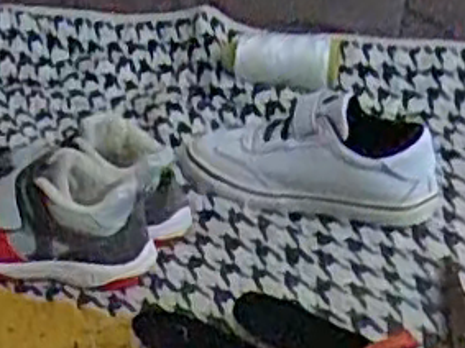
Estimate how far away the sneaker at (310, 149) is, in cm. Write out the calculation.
Opposite edges: (181, 144), (441, 183)
Actual size across the line of sight ~ 19.8 cm
Apparent size = sqrt((441 - 181)**2 + (183 - 144)**2) = 263 px
Focal length ~ 950 px
Depth = focal length * actual size / apparent size = 950 * 19.8 / 263 = 71.5 cm
